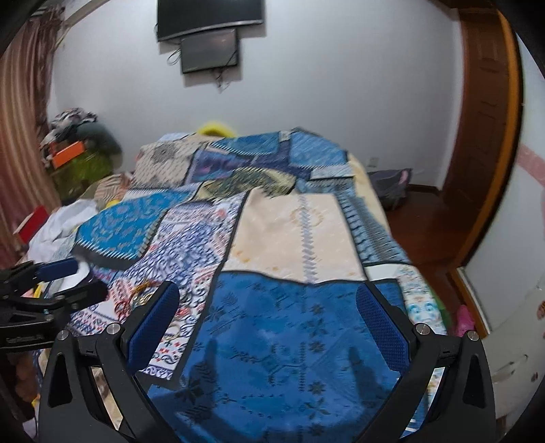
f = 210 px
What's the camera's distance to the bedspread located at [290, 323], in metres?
0.176 metres

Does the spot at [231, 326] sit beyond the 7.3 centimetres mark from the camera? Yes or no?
yes

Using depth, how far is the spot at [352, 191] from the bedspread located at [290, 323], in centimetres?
45.0 centimetres

